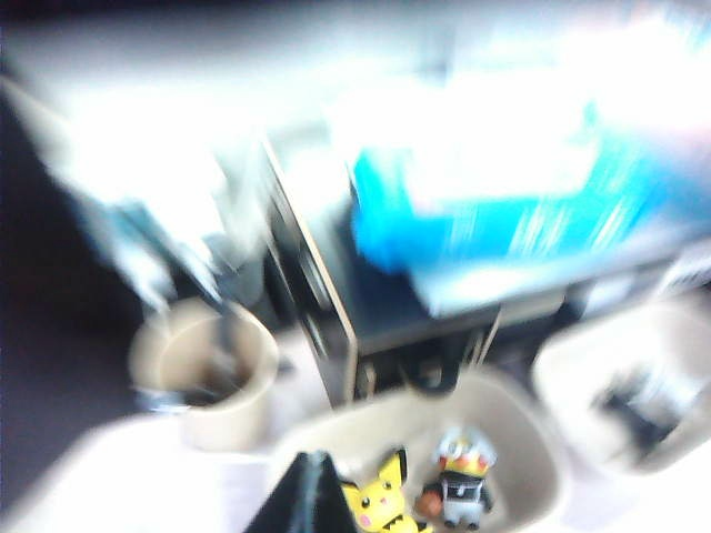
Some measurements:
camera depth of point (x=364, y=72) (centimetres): 42.4
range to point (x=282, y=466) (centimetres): 31.8
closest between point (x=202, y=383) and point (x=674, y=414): point (x=202, y=383)
